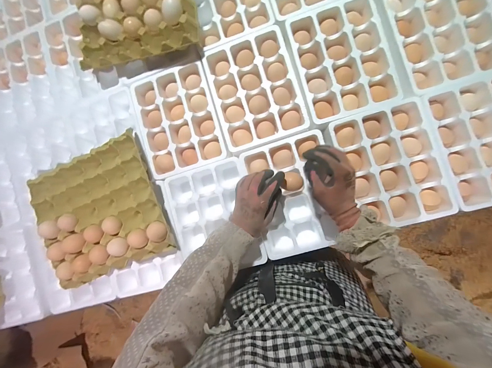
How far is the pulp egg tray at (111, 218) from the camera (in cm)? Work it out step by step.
Endpoints: (78, 156), (121, 269)
Physical span: about 27.4 cm
Span in pixels = sqrt((121 - 78)^2 + (269 - 156)^2) = 121 px
Focal length: about 220 px
Depth = focal length * physical span / span in pixels = 220 * 27.4 / 121 = 49.8 cm
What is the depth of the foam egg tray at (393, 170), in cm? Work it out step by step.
Endpoints: (377, 104), (418, 222)
Physical span: about 26.3 cm
Span in pixels = sqrt((418 - 377)^2 + (222 - 104)^2) = 125 px
Depth = focal length * physical span / span in pixels = 220 * 26.3 / 125 = 46.3 cm
